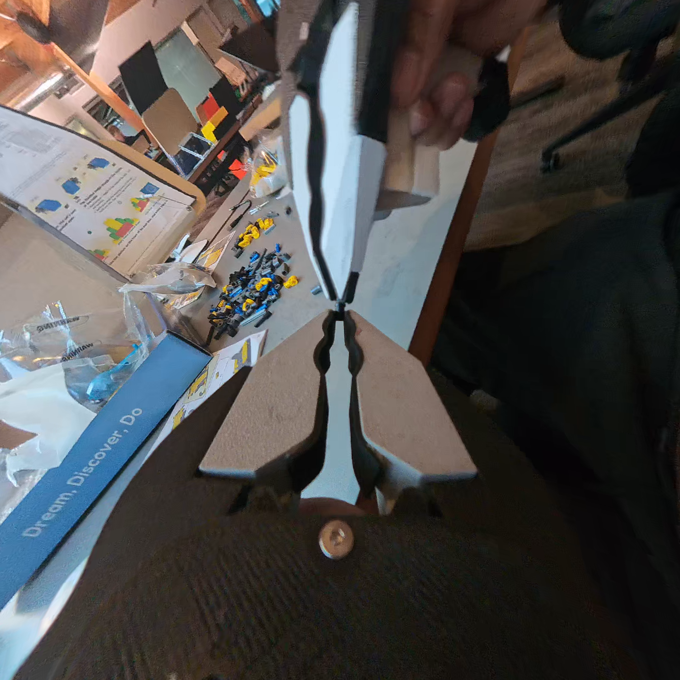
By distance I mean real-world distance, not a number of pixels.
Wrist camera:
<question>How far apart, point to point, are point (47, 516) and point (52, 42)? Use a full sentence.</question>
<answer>A string stretched from point (47, 516) to point (52, 42) would measure 7887 mm.</answer>
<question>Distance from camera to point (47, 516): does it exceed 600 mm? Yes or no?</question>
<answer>No.</answer>
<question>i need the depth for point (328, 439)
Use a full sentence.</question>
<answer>Point (328, 439) has a depth from the camera of 179 mm.</answer>
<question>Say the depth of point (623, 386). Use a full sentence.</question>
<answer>The z-distance from the camera to point (623, 386) is 191 mm.</answer>
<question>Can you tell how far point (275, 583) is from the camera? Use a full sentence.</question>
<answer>From where the picture was taken, point (275, 583) is about 45 mm away.</answer>
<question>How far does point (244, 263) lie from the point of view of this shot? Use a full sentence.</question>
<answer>The depth at point (244, 263) is 451 mm.</answer>
